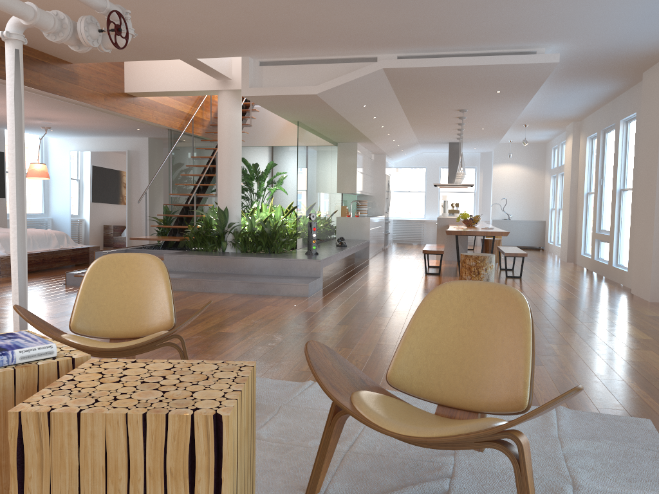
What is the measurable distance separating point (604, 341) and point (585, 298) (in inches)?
89.9

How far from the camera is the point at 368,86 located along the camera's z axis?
265 inches

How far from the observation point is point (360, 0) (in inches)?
183

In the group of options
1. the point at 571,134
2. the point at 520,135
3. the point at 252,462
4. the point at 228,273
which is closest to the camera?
the point at 252,462

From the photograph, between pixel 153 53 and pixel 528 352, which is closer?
pixel 528 352

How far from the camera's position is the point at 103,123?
9544 mm

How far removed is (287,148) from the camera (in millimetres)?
12101

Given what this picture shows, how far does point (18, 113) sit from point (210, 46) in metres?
2.61

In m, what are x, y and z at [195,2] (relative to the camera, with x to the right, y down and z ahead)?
(-1.12, -2.04, 4.77)

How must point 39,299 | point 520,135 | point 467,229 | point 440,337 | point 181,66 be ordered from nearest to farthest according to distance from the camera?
1. point 440,337
2. point 39,299
3. point 181,66
4. point 467,229
5. point 520,135

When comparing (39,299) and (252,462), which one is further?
(39,299)

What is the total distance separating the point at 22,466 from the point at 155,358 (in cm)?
241

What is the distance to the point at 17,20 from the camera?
3798 mm

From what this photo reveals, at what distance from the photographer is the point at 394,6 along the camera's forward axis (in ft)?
15.7

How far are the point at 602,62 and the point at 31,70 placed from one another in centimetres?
636

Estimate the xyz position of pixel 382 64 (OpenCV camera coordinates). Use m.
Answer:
(0.57, -1.98, 6.17)

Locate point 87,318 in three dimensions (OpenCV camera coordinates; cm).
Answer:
(-132, 39, 312)

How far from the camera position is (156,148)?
11828 mm

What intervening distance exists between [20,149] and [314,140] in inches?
229

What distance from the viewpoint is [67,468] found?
1416mm

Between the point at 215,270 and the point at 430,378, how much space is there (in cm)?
538

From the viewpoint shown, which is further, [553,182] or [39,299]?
[553,182]

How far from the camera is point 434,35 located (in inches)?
219
